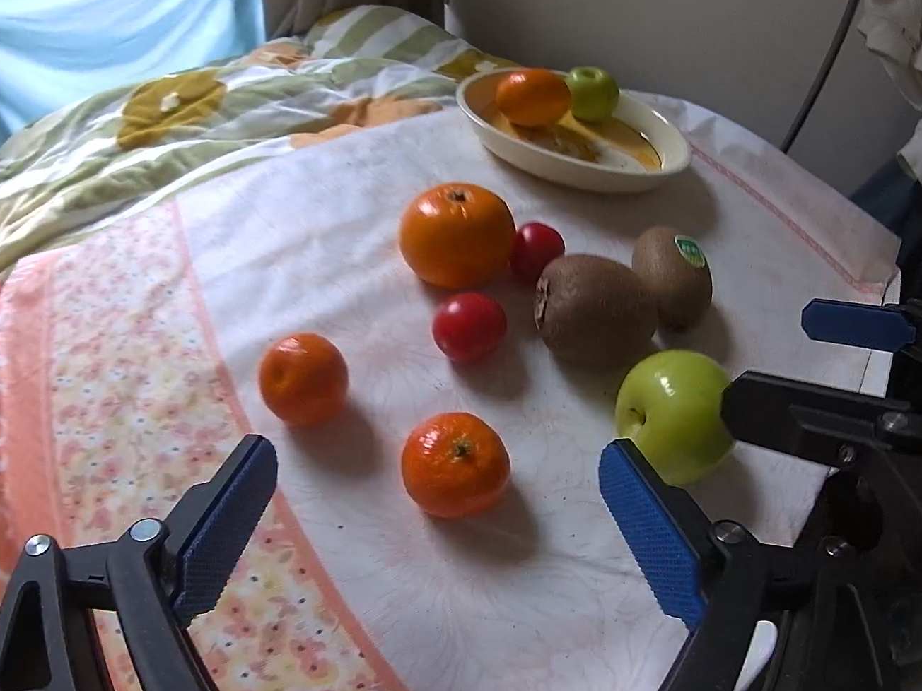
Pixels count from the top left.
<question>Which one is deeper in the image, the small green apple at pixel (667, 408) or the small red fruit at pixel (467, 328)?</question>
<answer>The small red fruit</answer>
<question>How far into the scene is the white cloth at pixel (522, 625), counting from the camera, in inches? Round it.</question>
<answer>5 inches</answer>
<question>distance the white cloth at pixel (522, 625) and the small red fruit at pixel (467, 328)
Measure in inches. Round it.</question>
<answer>5 inches</answer>
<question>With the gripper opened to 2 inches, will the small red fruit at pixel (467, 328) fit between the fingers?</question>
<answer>Yes</answer>
